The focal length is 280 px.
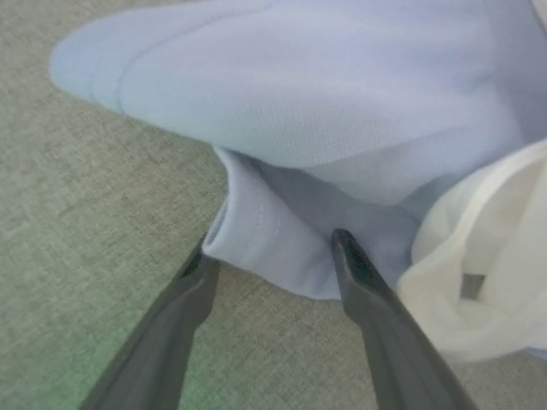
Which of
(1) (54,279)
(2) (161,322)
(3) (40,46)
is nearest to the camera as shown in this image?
(2) (161,322)

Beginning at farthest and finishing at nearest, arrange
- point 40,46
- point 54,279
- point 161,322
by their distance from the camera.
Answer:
point 40,46, point 54,279, point 161,322

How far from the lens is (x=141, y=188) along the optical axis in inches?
4.05

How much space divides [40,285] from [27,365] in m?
0.023

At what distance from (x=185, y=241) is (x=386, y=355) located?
0.071 metres

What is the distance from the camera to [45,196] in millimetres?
98

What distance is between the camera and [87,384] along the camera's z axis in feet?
0.280

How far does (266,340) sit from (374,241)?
0.052 meters

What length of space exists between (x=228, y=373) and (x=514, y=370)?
0.405ft

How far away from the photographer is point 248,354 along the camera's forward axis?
0.094 metres

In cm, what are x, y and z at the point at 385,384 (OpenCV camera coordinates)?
(2.4, 3.9, 6.0)

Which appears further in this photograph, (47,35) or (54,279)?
(47,35)

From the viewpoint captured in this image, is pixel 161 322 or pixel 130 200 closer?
pixel 161 322

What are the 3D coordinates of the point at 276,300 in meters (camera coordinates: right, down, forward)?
(0.001, 0.034, 0.100)

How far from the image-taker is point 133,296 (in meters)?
0.093

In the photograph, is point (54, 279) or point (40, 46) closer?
point (54, 279)

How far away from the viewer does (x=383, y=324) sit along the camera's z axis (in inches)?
2.60

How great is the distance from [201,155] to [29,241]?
6.2 cm

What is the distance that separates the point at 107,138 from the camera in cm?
10.6

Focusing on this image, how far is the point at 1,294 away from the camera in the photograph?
8.8 centimetres

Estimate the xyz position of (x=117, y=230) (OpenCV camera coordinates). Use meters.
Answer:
(-0.053, 0.009, 0.098)

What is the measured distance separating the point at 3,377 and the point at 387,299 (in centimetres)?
11.2

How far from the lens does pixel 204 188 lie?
106 millimetres
